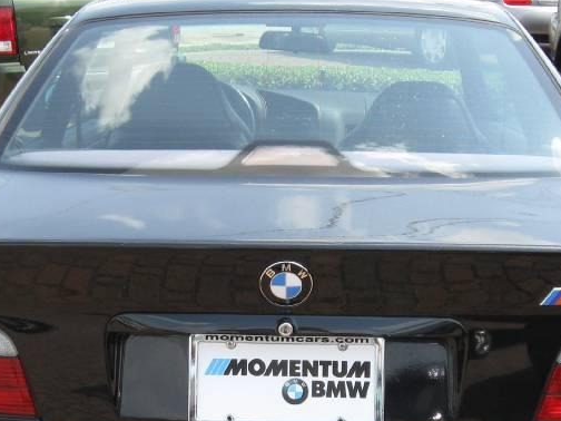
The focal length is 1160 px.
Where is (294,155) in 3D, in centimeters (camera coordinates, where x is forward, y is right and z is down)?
(290, 3, -14)

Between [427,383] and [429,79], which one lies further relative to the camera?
[429,79]

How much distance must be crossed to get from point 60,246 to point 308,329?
53cm

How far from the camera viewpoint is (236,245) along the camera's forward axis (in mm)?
2316

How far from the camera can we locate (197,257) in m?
2.31

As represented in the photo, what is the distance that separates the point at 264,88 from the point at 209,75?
161mm

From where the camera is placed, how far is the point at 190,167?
2.81 metres

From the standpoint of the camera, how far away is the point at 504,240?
2.36 metres

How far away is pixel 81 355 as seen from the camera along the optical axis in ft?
7.74

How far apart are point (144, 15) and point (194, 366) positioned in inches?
63.6

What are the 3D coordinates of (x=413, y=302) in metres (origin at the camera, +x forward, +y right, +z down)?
(2.30, 0.26, 0.18)

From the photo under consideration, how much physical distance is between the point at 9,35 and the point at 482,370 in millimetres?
7186

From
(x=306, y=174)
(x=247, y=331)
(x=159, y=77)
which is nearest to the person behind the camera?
(x=247, y=331)

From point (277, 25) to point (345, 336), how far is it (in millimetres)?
1521

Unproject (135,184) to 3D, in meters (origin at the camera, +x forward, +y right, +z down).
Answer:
(2.71, -0.34, -0.06)

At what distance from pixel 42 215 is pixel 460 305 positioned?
916mm

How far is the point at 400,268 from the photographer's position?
230 cm

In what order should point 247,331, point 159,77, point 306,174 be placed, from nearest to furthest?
point 247,331 → point 306,174 → point 159,77

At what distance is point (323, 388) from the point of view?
232 centimetres

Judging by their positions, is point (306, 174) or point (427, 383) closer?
point (427, 383)

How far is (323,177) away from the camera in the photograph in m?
2.75

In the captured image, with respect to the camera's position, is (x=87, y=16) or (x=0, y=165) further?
(x=87, y=16)

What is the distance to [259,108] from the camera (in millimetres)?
3209
